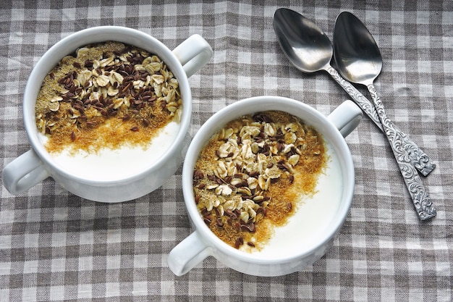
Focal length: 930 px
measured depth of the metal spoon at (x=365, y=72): 62.6 cm.
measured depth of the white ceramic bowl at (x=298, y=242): 55.5 cm.
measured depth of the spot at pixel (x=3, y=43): 63.6 cm.
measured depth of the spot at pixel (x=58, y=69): 59.0 cm.
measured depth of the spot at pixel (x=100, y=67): 58.8 cm.
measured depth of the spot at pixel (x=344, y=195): 55.9 cm.
